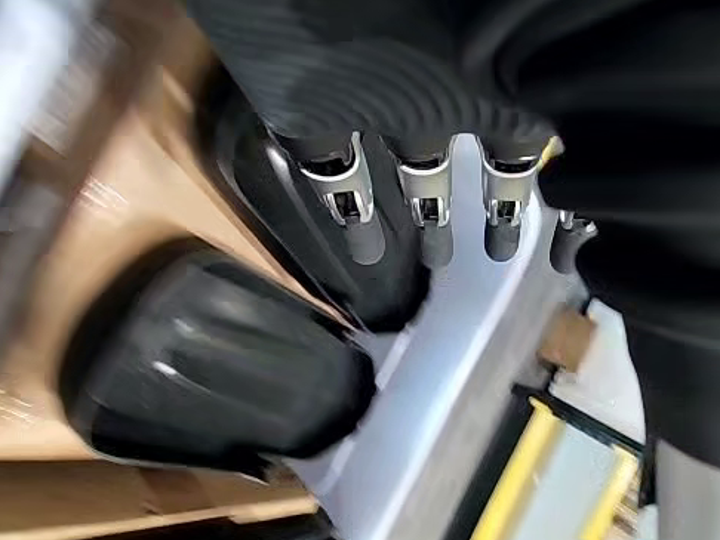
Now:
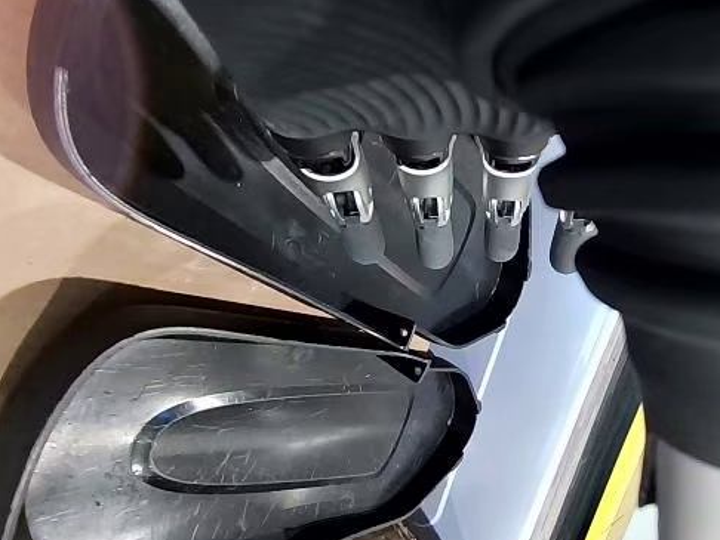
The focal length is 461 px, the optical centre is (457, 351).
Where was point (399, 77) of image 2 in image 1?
on the gripper
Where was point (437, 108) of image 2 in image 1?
on the gripper
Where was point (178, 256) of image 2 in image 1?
[224, 230]
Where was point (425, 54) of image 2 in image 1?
on the gripper
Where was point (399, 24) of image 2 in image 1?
on the gripper
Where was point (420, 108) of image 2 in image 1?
on the gripper
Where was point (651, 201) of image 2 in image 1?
on the gripper
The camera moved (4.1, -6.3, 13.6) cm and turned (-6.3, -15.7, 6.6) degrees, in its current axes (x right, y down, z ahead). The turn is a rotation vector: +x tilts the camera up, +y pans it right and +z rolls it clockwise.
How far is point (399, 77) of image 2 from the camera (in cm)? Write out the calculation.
Match in image 1: it moves with the camera, so can't triangulate
Depth ≈ 7.3 cm
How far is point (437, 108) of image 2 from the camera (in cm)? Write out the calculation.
Match in image 1: it moves with the camera, so can't triangulate
Depth ≈ 7.9 cm
